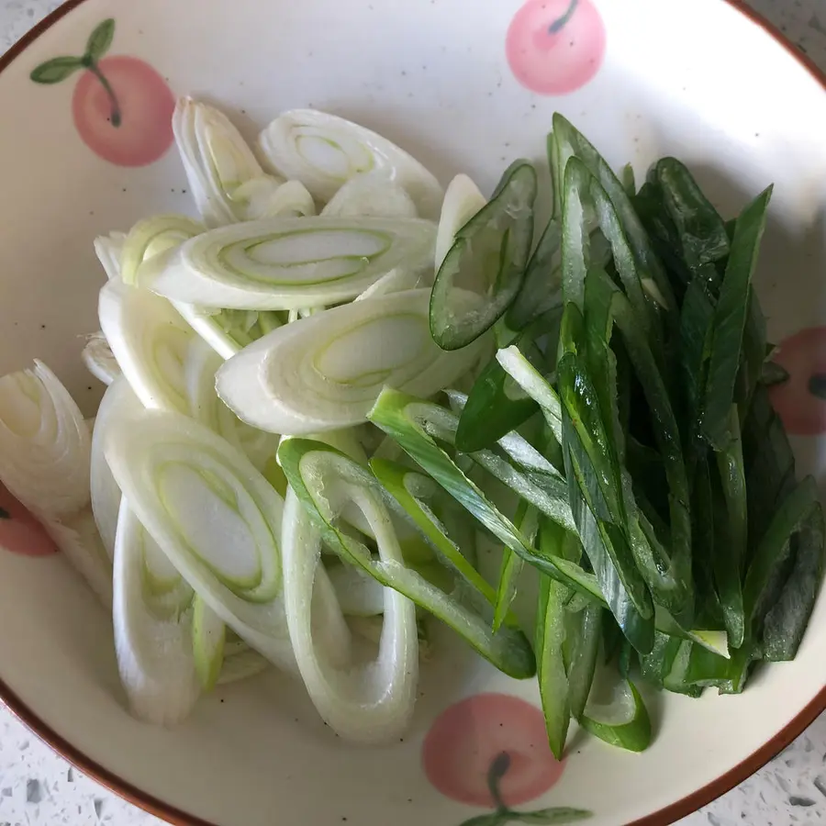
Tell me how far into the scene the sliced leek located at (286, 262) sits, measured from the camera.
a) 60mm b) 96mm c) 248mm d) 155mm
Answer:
c
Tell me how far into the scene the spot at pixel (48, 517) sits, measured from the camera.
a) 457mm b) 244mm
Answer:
b
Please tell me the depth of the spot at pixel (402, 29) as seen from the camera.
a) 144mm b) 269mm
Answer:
b
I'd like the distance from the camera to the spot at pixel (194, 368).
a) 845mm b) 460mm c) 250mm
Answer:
c
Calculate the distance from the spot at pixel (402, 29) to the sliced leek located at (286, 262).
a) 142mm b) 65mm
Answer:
b
